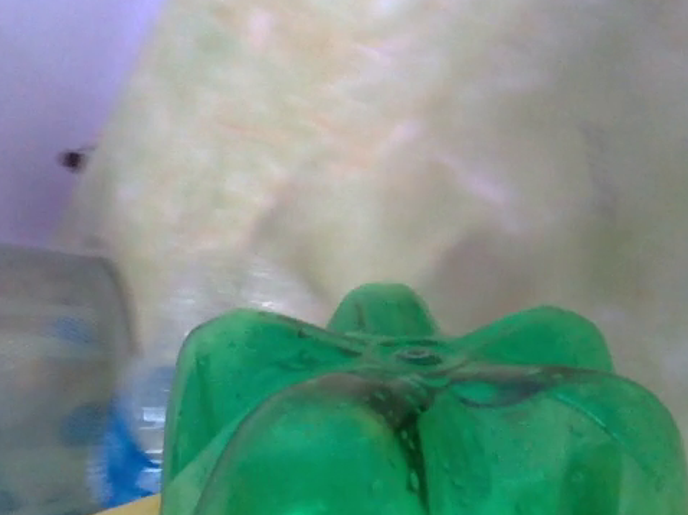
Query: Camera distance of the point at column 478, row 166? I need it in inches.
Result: 7.3 inches
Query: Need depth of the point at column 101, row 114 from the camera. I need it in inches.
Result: 20.2 inches
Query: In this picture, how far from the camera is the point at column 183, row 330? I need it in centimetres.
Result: 33.4 centimetres
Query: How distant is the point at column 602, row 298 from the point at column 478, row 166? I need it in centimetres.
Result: 6.1 centimetres
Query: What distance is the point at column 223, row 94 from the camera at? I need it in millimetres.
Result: 321 millimetres
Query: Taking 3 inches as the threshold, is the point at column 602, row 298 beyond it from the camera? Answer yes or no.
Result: yes
